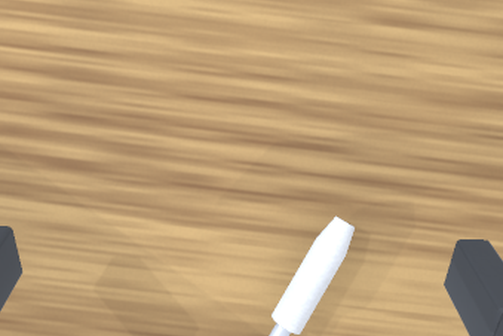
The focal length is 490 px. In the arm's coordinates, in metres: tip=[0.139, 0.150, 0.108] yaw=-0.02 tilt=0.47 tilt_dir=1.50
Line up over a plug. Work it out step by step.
Plug: pixel (302, 296)
Going straight down, the gripper lands at: (231, 235)
Error right in the image ≈ 0.016 m
Error up in the image ≈ -0.012 m
Image right, in the arm's axes = (cos(yaw), sin(yaw)) = (cos(-0.02), sin(-0.02)) = (1.000, -0.020)
Image up, in the arm's axes = (-sin(yaw), cos(yaw)) = (0.020, 1.000)
Move = error right * image right + error up * image up = 0.016 * (1.000, -0.020) + (-0.012) * (0.020, 1.000) = (0.016, -0.012) m
Goal = tip + move = (0.139, 0.150) + (0.016, -0.012) = (0.155, 0.138) m
Distance to move = sqrt(0.016^2 + (-0.012)^2) = 0.02000 m
Lined up already (within 0.02 m)? 0.02000 >= 0.02, so no
